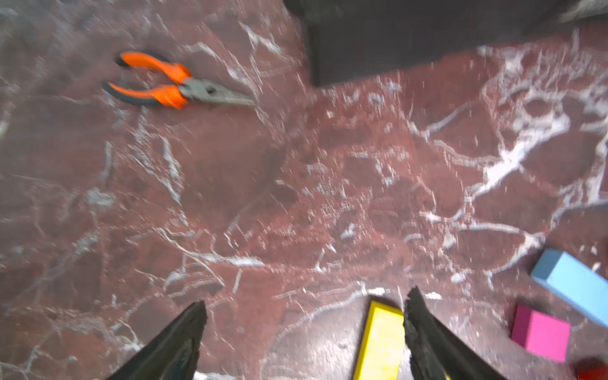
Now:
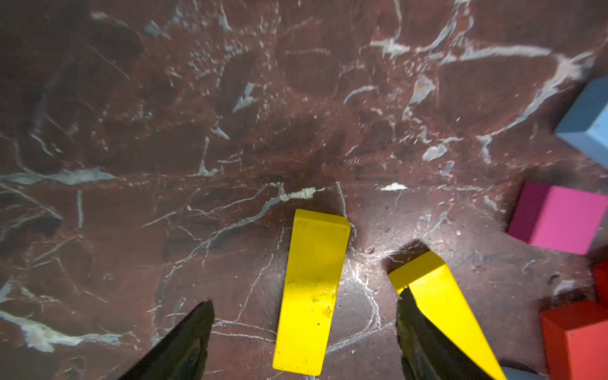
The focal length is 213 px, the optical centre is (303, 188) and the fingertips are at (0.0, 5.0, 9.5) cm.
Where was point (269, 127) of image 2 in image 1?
[360, 248]
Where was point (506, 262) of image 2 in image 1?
[513, 361]
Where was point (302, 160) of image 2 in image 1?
[377, 270]
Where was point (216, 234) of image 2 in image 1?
[317, 310]
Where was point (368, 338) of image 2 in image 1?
out of view
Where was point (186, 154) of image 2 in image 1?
[309, 257]
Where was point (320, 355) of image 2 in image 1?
out of view
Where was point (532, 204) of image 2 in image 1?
[523, 321]
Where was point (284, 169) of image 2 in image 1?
[366, 274]
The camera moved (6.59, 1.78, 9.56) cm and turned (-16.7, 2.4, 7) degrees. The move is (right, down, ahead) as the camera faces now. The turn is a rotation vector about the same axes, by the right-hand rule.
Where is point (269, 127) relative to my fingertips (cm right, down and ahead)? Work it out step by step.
Same point in image 1: (360, 248)
Lens distortion: small
Corrected for the turn = (360, 248) rotated by (16.7, -2.4, -7) degrees = (352, 178)
Disparity in x = 352 - 269 = 83 px
Pixels from centre = 352 - 303 = 49 px
Depth = (focal length * move right - pixels from centre * move ahead) / disparity = (213 * 6.59 - 49 * 9.56) / 83 = (1403.67 - 468.44) / 83 = 935.23 / 83 = 11.3 cm
Right of the camera ~ -1.8 cm
Down from the camera ~ -3.0 cm
From the fingertips = (right, down, depth) - fingertips = (-1.8, -3.0, 11.3) - (0.0, 5.0, 9.5) = (-1.8, -8.0, 1.8) cm
Would the fingertips close on that exact spot? no
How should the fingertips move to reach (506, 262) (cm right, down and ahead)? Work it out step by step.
Same point in image 1: (513, 361)
Lens distortion: small, but non-square pixels can throw off triangulation
Depth ~ 12.8 cm
Right of the camera ~ 12.2 cm
Down from the camera ~ 4.2 cm
From the fingertips = (right, down, depth) - fingertips = (12.2, 4.2, 12.8) - (0.0, 5.0, 9.5) = (12.2, -0.8, 3.3) cm
Would the fingertips close on that exact spot? no
